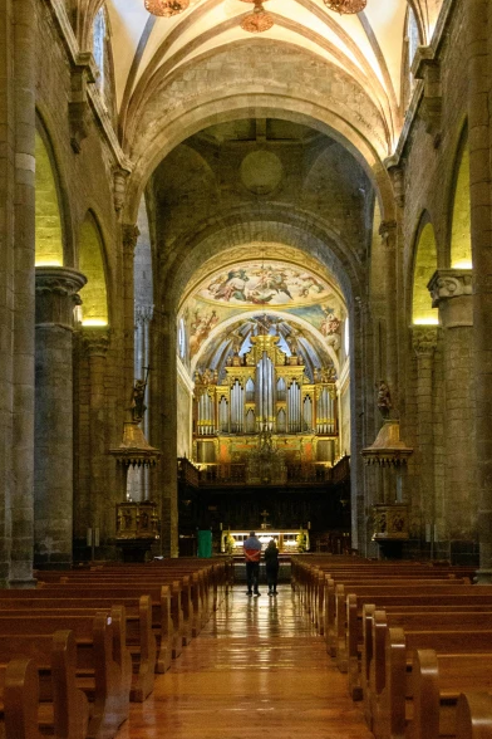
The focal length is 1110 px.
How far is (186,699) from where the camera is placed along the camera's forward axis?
788cm

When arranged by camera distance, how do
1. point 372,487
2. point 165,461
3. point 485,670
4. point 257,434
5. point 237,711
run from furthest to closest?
point 257,434, point 165,461, point 372,487, point 237,711, point 485,670

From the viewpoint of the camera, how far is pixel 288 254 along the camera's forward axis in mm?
40717

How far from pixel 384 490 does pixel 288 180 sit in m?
13.8

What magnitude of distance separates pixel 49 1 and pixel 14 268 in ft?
18.8

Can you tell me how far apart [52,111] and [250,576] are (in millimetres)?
10458

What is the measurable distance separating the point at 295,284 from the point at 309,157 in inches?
561

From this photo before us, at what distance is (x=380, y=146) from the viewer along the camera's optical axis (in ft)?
89.3

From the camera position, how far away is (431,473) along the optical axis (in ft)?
76.8

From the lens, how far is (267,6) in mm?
26320

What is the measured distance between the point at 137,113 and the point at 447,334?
11087 mm

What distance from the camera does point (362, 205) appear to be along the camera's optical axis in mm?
34658

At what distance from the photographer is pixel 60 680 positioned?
15.7 ft

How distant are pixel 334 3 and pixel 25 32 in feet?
39.9

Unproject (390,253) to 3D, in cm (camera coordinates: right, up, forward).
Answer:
(346, 277, 2644)

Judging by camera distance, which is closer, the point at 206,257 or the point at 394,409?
the point at 394,409

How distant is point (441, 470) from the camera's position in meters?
23.4

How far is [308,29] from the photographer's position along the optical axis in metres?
26.7

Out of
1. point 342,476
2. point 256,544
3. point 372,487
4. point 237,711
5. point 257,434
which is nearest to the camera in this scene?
point 237,711

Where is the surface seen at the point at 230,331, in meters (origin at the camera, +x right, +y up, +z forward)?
(-0.76, 1.85, 53.40)

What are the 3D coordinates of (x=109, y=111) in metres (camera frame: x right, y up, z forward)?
(-3.16, 5.99, 25.63)

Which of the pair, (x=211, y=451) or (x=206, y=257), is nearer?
(x=206, y=257)

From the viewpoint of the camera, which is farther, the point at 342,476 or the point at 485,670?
the point at 342,476
